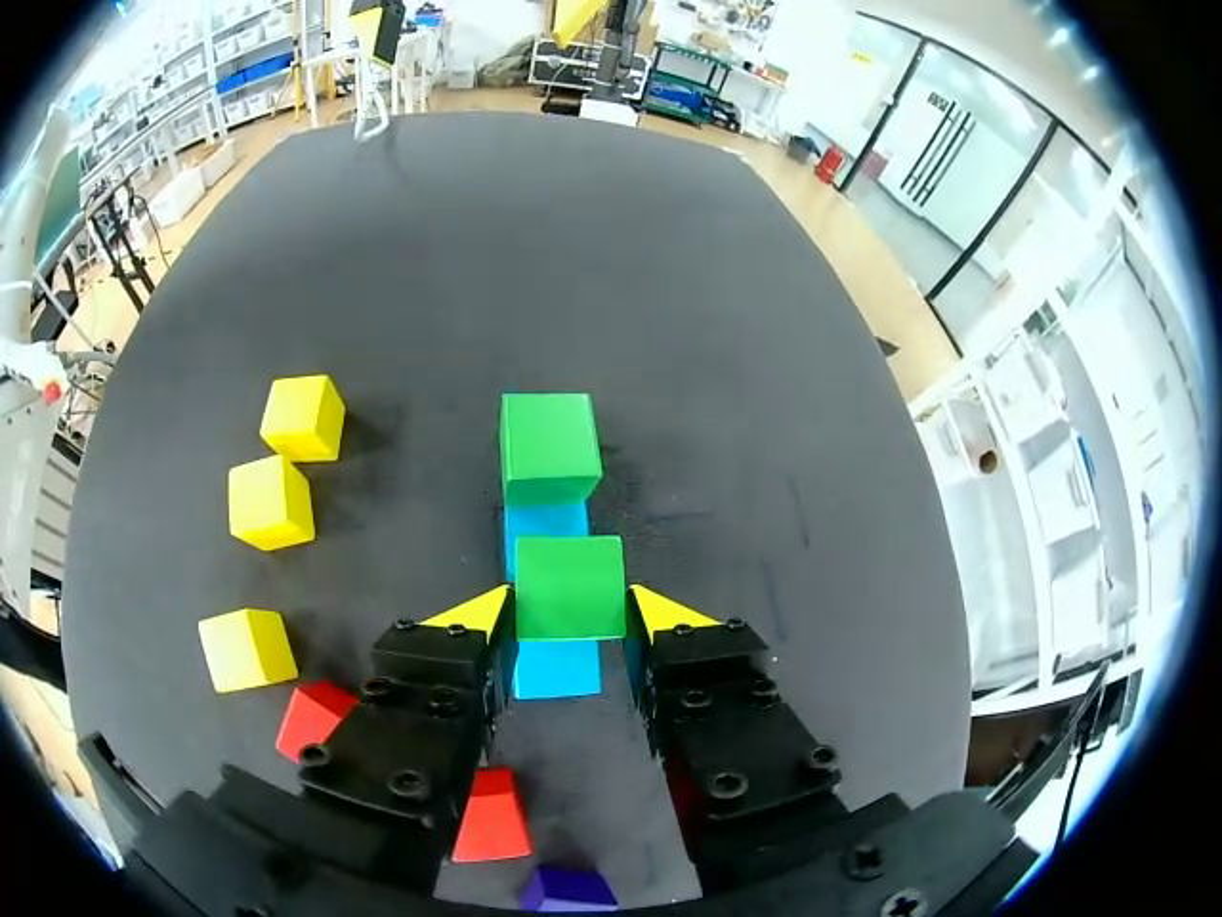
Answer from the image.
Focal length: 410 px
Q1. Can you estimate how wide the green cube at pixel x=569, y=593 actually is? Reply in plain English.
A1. 29 mm or so.

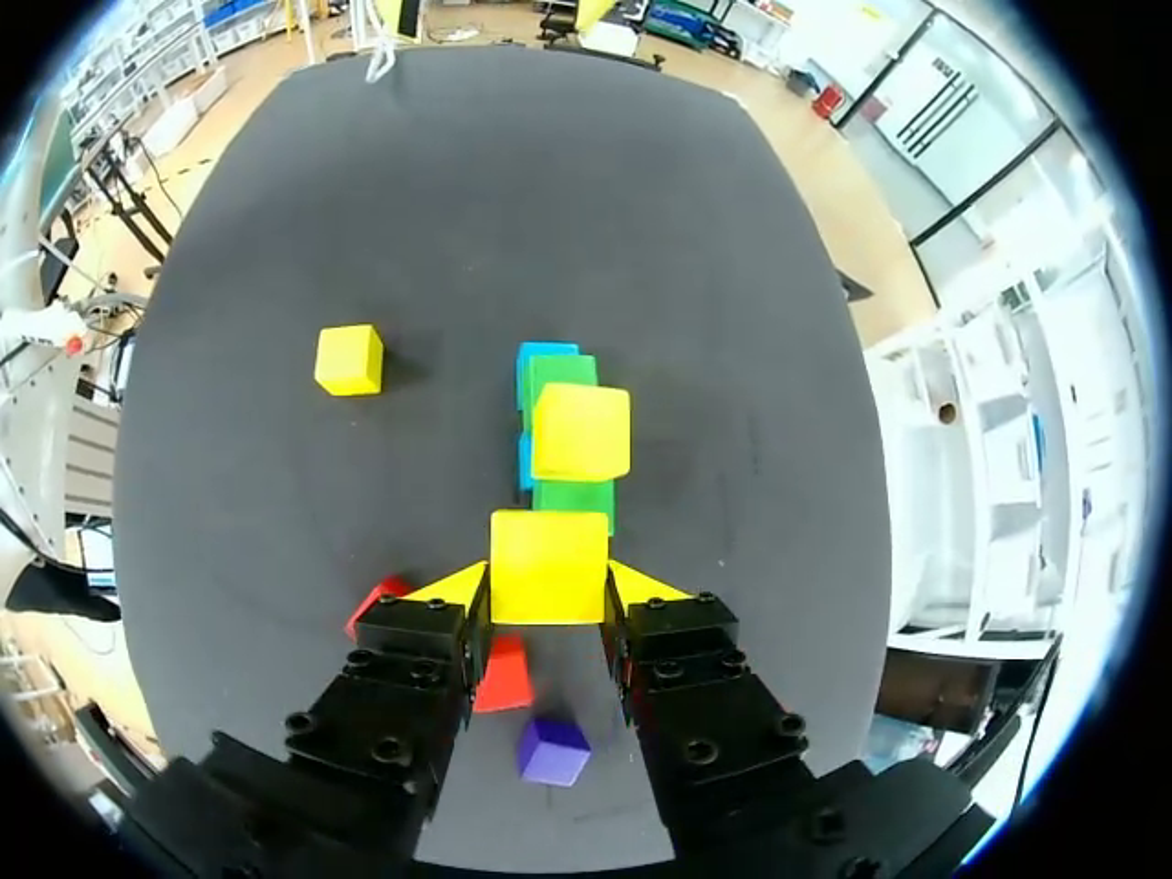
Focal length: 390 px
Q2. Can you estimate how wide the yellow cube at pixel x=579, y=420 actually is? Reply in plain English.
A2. 32 mm or so.

